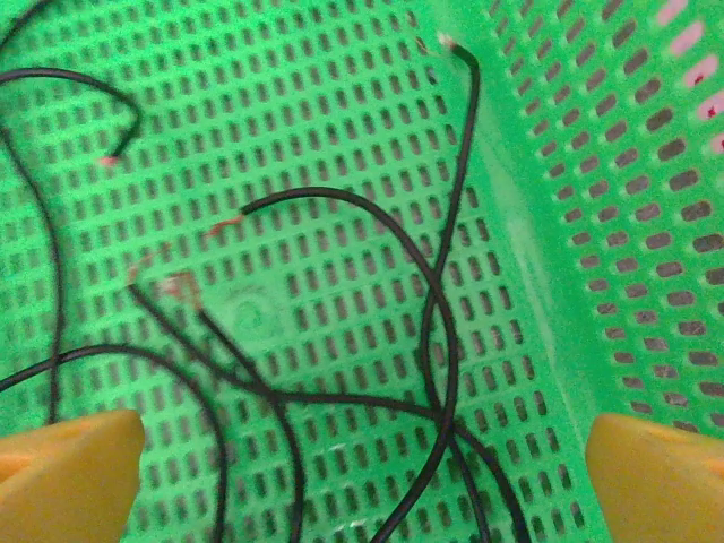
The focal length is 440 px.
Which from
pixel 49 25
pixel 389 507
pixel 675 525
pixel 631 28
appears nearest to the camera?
pixel 675 525

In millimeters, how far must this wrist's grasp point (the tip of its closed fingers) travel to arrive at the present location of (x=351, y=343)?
54

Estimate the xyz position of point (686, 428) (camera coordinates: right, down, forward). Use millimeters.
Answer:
(79, 40, 108)

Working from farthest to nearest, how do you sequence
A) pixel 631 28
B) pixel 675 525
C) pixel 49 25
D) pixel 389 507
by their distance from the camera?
1. pixel 49 25
2. pixel 389 507
3. pixel 631 28
4. pixel 675 525

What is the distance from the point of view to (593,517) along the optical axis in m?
0.132

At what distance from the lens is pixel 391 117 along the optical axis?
153 mm

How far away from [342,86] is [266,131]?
3.1 cm

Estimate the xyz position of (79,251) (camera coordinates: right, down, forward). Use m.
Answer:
(-0.099, -0.006, 0.151)

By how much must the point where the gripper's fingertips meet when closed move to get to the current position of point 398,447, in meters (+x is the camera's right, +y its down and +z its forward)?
(0.010, 0.021, 0.046)

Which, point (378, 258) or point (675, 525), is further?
point (378, 258)

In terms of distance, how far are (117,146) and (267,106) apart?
2.11 inches

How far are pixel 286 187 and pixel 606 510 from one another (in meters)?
0.127

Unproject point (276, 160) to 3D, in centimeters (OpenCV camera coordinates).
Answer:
(-3.1, -3.7, 15.3)

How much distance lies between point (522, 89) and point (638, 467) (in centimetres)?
10.6

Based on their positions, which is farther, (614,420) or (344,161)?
(344,161)

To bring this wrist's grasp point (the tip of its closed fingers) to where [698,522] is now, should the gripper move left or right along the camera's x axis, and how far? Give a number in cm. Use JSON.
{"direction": "right", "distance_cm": 4.8}

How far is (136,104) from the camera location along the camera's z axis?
154 mm

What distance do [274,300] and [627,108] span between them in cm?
11.2

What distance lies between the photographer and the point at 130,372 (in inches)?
5.70

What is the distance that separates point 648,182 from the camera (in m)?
0.101

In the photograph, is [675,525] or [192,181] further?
[192,181]

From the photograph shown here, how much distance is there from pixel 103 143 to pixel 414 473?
0.155 m

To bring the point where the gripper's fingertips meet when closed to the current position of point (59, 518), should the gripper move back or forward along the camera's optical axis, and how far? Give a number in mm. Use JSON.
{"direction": "back", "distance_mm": 24}

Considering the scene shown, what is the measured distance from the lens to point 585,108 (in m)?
0.113

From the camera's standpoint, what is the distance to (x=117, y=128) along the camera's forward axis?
0.157m

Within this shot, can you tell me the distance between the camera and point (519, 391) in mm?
139

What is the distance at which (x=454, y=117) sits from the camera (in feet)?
0.495
